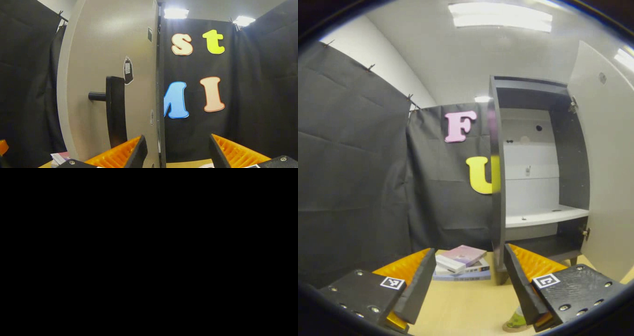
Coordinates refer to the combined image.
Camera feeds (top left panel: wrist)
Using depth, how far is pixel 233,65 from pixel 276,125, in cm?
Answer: 65.2 cm.
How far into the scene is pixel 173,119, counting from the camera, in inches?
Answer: 37.7 in.
